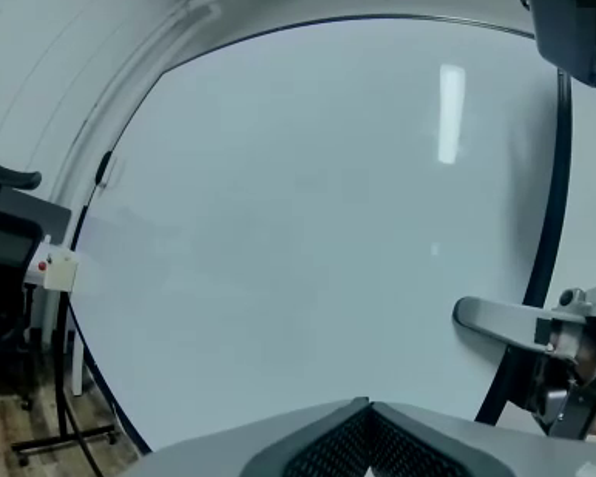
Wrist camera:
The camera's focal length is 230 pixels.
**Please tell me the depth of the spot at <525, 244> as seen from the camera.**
~0.146 metres

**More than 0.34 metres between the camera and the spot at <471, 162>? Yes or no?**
no

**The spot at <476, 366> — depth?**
~0.135 metres

